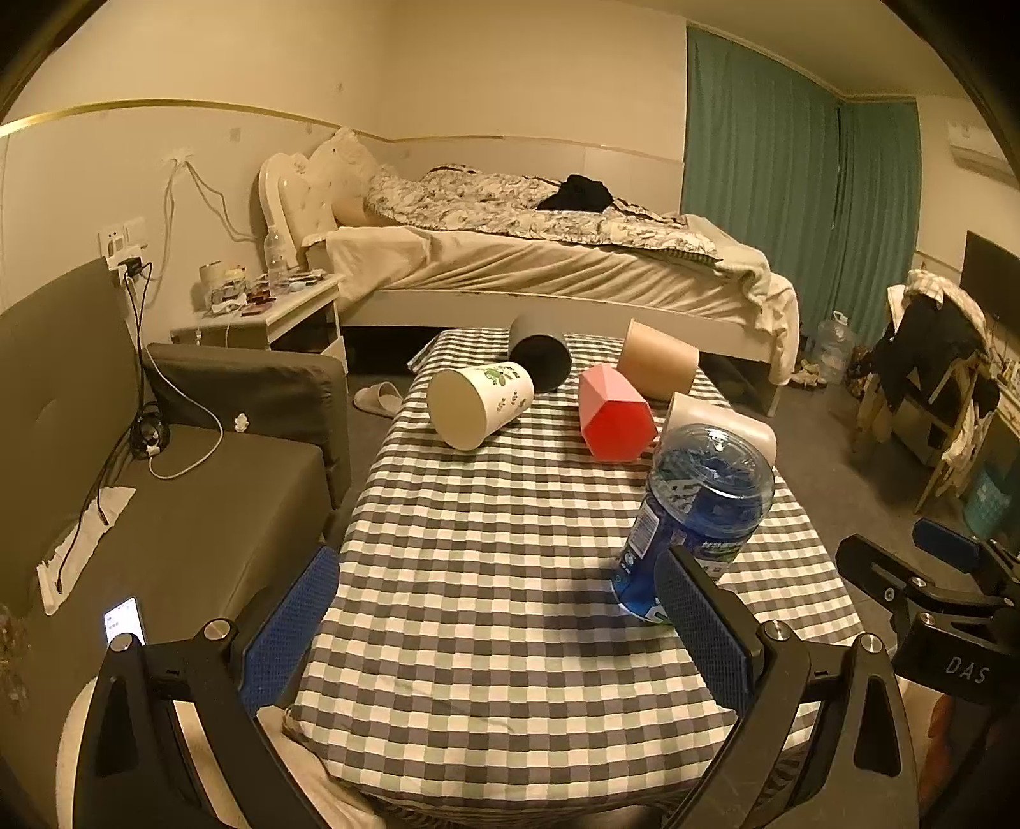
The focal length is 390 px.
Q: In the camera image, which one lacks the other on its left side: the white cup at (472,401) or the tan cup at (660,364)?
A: the white cup
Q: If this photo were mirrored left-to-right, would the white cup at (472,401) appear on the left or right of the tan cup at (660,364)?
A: right
